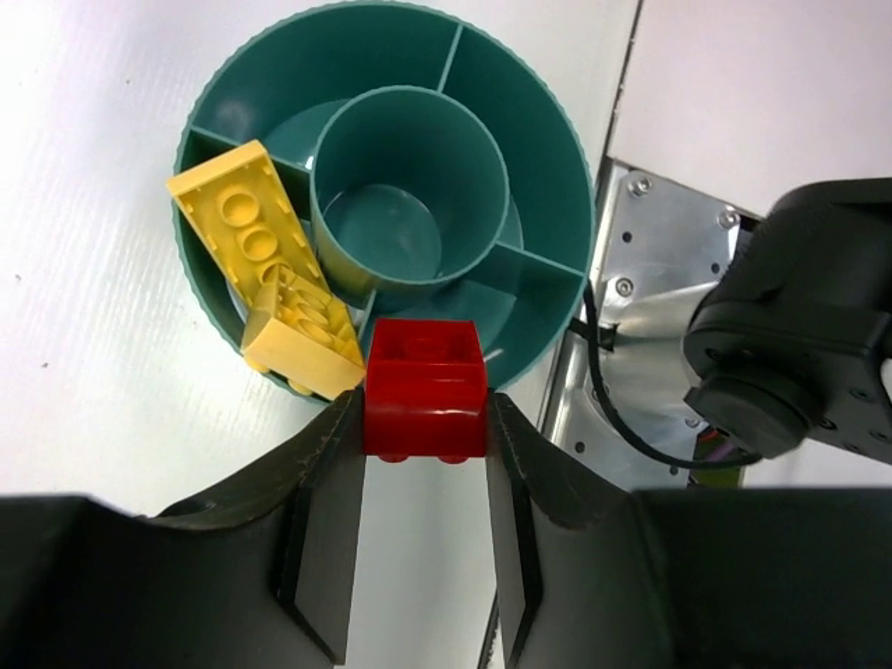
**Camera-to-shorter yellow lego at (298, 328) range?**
16.0 cm

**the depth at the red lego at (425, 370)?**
14.8 cm

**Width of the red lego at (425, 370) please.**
3.2 cm

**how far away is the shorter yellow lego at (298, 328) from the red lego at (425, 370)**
4.1 cm

